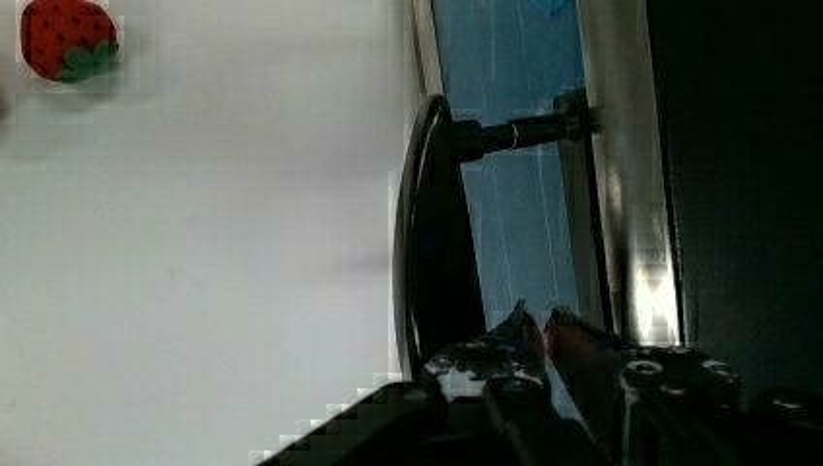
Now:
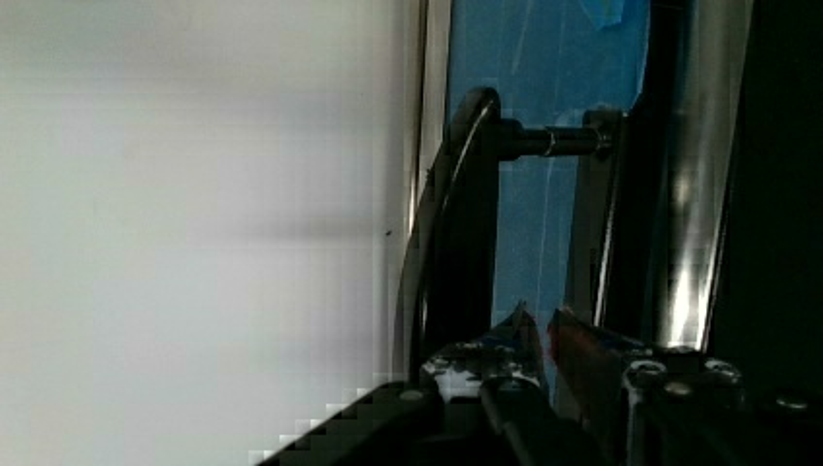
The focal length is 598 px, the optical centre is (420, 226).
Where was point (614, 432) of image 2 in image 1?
on the gripper
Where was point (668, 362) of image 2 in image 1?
on the gripper
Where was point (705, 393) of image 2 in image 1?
on the gripper
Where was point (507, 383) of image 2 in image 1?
on the gripper
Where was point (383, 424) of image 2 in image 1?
on the gripper
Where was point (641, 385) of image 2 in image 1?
on the gripper
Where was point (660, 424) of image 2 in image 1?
on the gripper
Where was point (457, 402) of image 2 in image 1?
on the gripper
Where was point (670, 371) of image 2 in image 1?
on the gripper
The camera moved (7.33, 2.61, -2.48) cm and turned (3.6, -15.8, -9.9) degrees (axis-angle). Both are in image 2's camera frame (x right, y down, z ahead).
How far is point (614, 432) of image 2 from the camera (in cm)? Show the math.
Match in image 1: it moves with the camera, so can't triangulate
Depth by eye ≈ 13.5 cm
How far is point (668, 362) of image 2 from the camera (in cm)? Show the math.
Match in image 1: it moves with the camera, so can't triangulate
Depth by eye ≈ 12.9 cm
